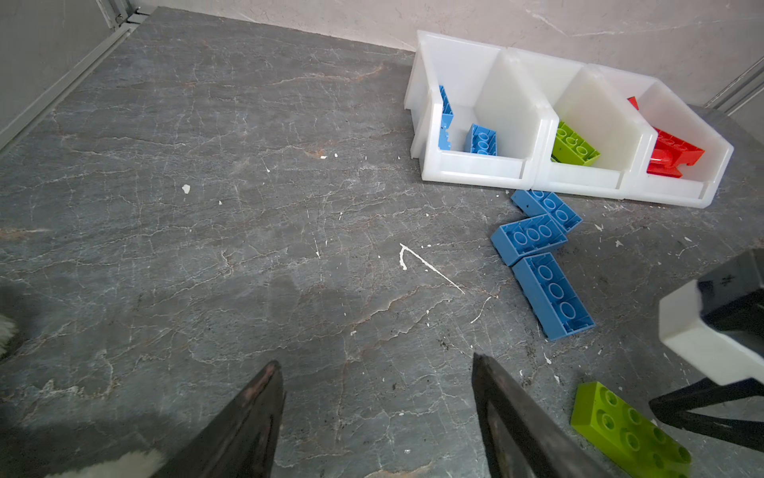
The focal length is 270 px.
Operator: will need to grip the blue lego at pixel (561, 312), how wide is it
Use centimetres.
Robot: Somewhere near 3.8cm.
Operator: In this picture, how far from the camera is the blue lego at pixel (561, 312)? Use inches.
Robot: The depth is 8.5in.
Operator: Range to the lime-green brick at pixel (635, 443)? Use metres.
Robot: Looks like 0.176m.
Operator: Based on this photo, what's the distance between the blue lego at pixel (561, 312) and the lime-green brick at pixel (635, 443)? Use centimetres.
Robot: Estimated: 8.2cm.
